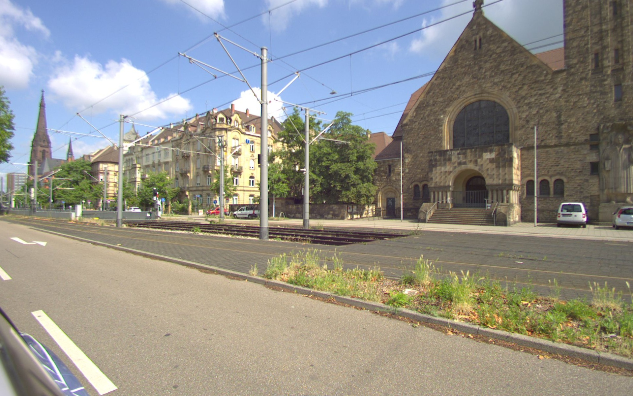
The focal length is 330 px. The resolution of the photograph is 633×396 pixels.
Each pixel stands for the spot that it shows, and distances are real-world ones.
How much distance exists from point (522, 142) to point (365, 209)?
16.9 metres

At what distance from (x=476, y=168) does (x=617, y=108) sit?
1112 cm

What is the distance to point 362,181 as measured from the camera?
37801mm

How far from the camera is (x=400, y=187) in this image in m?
38.6

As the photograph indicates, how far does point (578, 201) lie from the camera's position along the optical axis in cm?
2791

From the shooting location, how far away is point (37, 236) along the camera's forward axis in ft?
50.2

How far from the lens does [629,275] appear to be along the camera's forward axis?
6.07 m

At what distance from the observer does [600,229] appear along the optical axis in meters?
22.4

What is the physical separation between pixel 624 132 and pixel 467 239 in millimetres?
23994

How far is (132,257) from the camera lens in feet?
29.4

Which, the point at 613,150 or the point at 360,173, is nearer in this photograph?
the point at 613,150

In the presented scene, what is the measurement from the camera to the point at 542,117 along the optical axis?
29636mm

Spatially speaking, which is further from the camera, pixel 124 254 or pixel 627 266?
pixel 124 254

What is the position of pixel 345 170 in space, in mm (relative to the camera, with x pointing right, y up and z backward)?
(3643, 2708, -35098)

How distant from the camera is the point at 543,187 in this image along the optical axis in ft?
98.1

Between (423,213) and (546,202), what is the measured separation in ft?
35.1

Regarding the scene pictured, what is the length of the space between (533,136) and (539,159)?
2169 millimetres

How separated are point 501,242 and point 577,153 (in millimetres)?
23210

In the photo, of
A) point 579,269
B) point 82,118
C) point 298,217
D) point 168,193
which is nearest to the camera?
point 579,269

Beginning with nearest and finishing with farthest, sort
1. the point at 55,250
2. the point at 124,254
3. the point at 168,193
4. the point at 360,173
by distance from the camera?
the point at 124,254 → the point at 55,250 → the point at 360,173 → the point at 168,193

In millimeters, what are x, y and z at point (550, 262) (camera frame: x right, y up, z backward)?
(5337, -1422, -7339)

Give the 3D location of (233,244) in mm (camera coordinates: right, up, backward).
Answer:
(-2705, -1586, -11411)

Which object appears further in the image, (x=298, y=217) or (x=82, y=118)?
(x=298, y=217)
